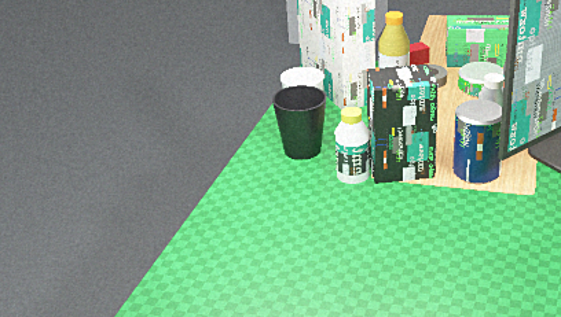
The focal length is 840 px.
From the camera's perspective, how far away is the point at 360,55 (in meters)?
1.402

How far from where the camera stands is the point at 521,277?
1.053 m

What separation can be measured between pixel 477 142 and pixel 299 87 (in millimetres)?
306

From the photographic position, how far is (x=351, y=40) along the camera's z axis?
137.9 cm

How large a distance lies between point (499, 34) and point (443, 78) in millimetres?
143

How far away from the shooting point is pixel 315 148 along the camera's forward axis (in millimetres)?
1321

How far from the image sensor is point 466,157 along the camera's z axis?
3.975 feet

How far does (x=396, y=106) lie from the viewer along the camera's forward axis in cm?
118.4

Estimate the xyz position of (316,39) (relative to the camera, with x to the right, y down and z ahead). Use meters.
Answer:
(0.063, -0.209, 1.462)

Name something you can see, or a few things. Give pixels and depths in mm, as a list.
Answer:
- box (476, 40): 1528 mm
- can (477, 142): 1189 mm

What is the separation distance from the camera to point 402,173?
124.7 centimetres

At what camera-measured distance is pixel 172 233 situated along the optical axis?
7.803 ft

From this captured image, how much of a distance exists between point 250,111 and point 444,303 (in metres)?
1.961

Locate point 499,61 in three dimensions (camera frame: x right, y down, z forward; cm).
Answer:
(41.4, -18.4, 154.4)
